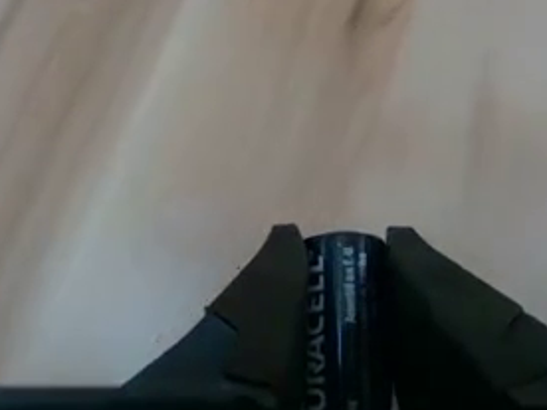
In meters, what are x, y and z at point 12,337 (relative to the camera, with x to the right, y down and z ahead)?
(-0.040, 0.020, 0.101)

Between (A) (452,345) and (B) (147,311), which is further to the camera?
(B) (147,311)

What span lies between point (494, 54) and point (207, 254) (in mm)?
58

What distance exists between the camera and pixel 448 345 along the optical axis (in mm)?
69

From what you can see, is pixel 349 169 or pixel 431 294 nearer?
pixel 431 294

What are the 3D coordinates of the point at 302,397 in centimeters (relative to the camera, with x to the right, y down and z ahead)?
(0.4, 2.7, 9.2)

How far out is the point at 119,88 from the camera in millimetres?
108

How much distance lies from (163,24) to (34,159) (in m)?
0.03

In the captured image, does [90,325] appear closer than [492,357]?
No

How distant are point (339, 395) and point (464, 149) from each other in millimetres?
44

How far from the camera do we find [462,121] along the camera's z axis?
0.344 ft

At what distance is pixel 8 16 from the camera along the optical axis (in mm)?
111

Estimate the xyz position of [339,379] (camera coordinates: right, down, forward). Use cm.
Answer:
(0.9, 2.3, 8.8)

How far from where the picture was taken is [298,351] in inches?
3.23

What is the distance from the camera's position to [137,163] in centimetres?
10.5

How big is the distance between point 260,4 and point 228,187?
3.3 centimetres

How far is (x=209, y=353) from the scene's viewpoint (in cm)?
6.7

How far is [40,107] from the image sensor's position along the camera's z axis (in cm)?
10.8

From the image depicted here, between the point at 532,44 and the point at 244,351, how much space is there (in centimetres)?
7.4

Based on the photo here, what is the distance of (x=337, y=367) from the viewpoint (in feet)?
0.29

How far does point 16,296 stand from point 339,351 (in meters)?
0.05
